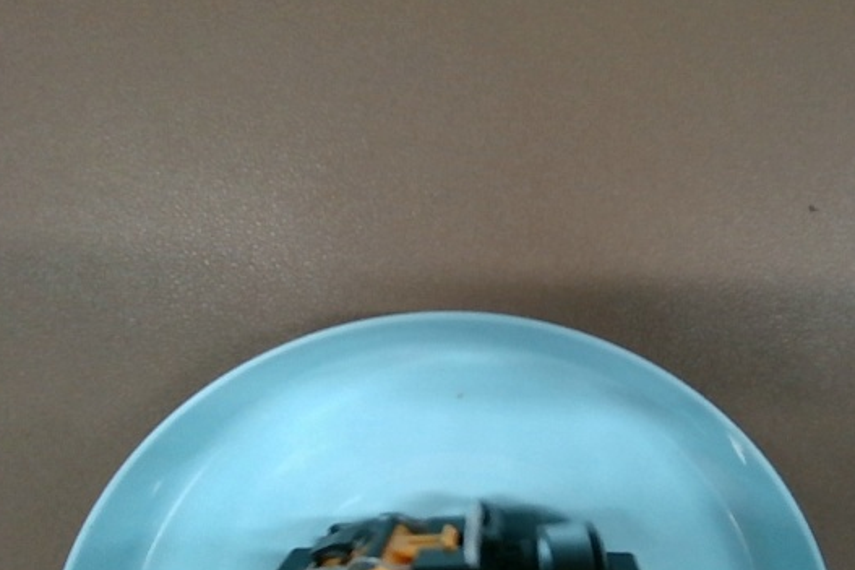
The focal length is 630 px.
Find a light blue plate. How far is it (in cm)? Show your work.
Position in the image: (422, 414)
Endpoints: (106, 489), (788, 490)
Span in pixels = sqrt((788 - 106)^2 + (490 - 489)^2) = 682 px
True span ≈ 15.4 cm
Distance = focal length * true span / span in pixels = 630 * 15.4 / 682 = 14.2 cm
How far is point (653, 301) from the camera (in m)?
0.158
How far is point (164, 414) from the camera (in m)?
0.156
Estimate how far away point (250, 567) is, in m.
0.154
